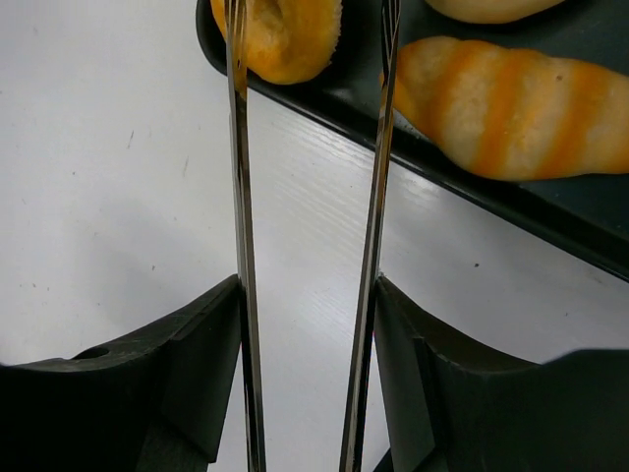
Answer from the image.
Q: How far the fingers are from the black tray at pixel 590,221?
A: Approximately 146 millimeters.
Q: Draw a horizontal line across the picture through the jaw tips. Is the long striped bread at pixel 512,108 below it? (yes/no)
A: No.
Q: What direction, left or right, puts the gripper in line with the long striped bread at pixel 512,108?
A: From what I can see, right.
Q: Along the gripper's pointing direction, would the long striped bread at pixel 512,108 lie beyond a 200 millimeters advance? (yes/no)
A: No.
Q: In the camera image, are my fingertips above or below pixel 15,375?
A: The fingertips appear above pixel 15,375 in the camera image.
